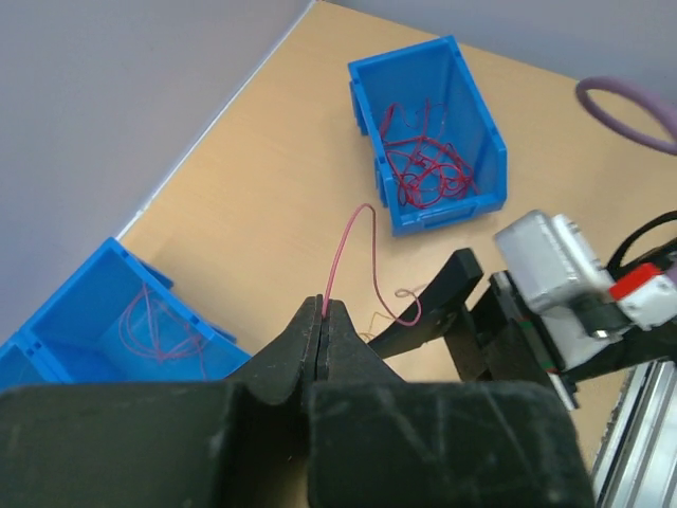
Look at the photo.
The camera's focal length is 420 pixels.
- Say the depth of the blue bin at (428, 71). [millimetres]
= 597
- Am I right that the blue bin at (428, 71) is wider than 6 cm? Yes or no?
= yes
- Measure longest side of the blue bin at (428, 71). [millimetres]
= 250
